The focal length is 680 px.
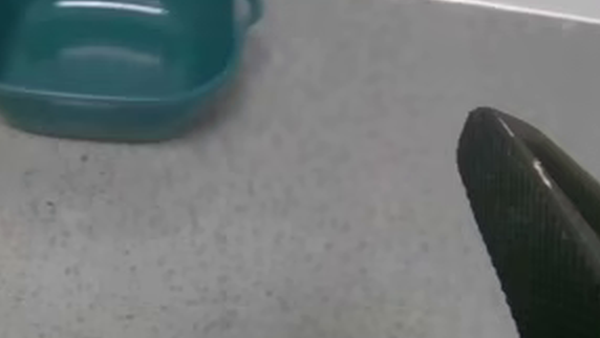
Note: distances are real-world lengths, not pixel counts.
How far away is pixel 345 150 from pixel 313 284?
0.122 m

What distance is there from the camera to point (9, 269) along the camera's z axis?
0.404m

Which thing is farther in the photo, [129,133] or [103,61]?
[103,61]

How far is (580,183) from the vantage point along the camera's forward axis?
0.108 meters

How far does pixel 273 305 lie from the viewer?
16.91 inches

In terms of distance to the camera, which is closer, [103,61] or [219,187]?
[219,187]

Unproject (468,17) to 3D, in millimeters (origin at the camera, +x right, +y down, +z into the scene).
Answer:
(150, -139, 667)

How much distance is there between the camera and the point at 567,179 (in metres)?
0.109

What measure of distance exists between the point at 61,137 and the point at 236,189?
133 mm

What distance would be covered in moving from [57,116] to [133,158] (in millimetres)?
69

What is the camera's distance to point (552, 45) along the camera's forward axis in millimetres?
662

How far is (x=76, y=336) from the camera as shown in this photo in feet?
1.270

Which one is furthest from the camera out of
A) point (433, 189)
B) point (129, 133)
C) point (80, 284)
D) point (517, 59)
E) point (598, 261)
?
point (517, 59)

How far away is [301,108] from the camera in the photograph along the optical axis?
21.51 inches

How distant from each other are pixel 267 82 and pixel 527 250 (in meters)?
0.460

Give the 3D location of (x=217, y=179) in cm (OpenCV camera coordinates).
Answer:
(-6.0, 0.7, 48.4)

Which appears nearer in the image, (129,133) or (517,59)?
(129,133)

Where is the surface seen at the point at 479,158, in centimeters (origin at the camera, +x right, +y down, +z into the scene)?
(3.0, -0.2, 12.6)

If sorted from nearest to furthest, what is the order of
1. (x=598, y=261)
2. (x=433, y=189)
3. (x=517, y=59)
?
(x=598, y=261) < (x=433, y=189) < (x=517, y=59)

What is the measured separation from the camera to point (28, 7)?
536 mm

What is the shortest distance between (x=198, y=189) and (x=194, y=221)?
0.027 m

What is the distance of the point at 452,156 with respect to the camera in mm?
546

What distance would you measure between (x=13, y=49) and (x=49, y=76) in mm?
39
